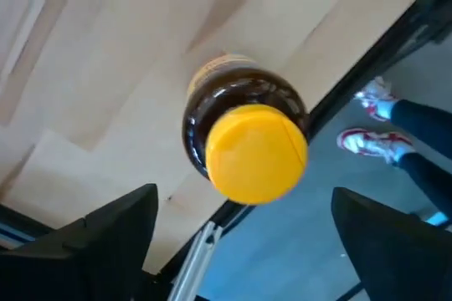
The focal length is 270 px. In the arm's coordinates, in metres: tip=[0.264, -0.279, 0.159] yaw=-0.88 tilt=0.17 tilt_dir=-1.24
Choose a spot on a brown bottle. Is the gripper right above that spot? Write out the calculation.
Brown bottle: pixel (205, 124)
Spot straight below the gripper: (240, 179)
Error right in the picture ≈ -0.013 m
Error up in the picture ≈ 0.019 m
Picture right, in the arm's axes = (cos(yaw), sin(yaw)) = (cos(-0.88), sin(-0.88)) = (0.637, -0.771)
Picture up, in the arm's axes = (-sin(yaw), cos(yaw)) = (0.771, 0.637)
Move = error right · picture right + error up · picture up = -0.013 · (0.637, -0.771) + 0.019 · (0.771, 0.637) = (0.006, 0.022) m
New position = tip + move = (0.264, -0.279) + (0.006, 0.022) = (0.270, -0.257) m
Length of the move = √(0.006² + 0.022²) = 0.023 m
Lined up (within 0.02 m)? 0.023 ≥ 0.02, so no
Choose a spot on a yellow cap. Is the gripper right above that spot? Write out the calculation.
Yellow cap: pixel (257, 155)
Spot straight below the gripper: (240, 179)
Error right in the picture ≈ 0.007 m
Error up in the picture ≈ 0.012 m
Picture right, in the arm's axes = (cos(yaw), sin(yaw)) = (cos(-0.88), sin(-0.88)) = (0.637, -0.771)
Picture up, in the arm's axes = (-sin(yaw), cos(yaw)) = (0.771, 0.637)
Move = error right · picture right + error up · picture up = 0.007 · (0.637, -0.771) + 0.012 · (0.771, 0.637) = (0.014, 0.002) m
New position = tip + move = (0.264, -0.279) + (0.014, 0.002) = (0.278, -0.277) m
Length of the move = √(0.014² + 0.002²) = 0.014 m
Lined up (within 0.02 m)? 0.014 < 0.02, so yes
